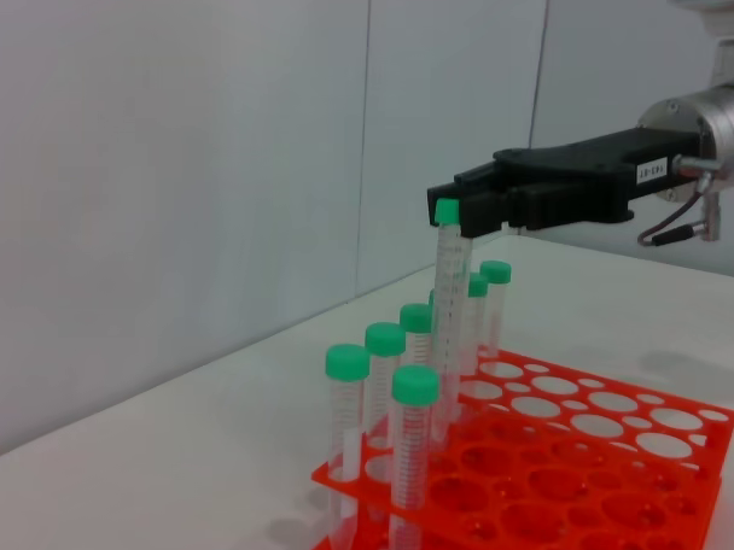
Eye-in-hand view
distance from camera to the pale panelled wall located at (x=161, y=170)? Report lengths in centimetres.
51.5 cm
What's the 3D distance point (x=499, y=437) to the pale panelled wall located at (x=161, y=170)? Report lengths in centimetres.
29.1 cm
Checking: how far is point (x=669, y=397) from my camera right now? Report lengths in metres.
0.464 m
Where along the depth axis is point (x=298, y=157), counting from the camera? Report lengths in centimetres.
62.6 cm
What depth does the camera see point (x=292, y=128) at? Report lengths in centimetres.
61.1 cm
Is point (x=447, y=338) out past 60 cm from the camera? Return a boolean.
false
